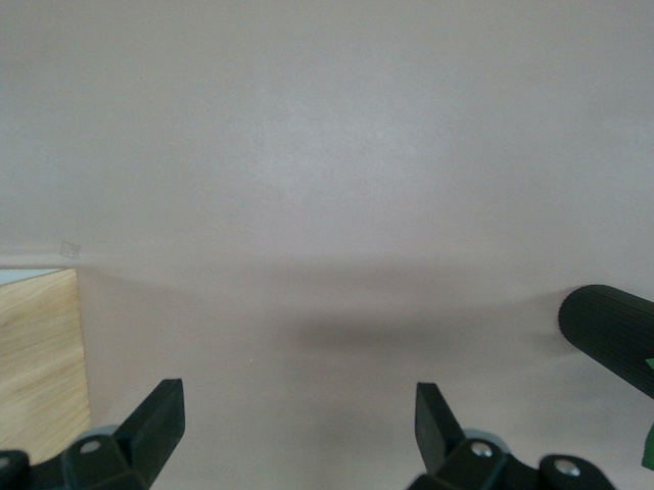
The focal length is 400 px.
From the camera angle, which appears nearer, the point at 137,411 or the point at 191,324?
the point at 137,411

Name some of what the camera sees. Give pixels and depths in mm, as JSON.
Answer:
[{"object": "cabinet", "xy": [36, 357], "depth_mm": 494}]

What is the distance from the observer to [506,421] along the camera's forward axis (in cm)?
56.8

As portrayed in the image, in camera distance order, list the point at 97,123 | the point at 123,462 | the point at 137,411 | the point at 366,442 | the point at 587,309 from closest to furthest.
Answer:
the point at 123,462, the point at 137,411, the point at 587,309, the point at 97,123, the point at 366,442

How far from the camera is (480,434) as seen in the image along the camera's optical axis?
0.55 meters

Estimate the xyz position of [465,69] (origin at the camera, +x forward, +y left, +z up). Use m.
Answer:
(0.511, -0.177, 0.230)

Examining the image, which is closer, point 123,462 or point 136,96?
point 123,462

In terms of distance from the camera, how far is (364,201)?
0.54 m

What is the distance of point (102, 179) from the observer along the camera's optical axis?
550mm

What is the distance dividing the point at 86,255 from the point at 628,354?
27.40 inches

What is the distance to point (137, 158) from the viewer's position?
0.54 metres

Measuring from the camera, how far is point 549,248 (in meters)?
0.54

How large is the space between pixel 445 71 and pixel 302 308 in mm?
371

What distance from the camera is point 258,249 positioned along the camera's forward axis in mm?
552

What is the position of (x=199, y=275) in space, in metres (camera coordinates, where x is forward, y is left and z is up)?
(0.561, 0.184, -0.040)

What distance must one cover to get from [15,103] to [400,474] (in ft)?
2.50

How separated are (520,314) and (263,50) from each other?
50.2 cm

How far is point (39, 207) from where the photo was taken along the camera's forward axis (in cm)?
55.9
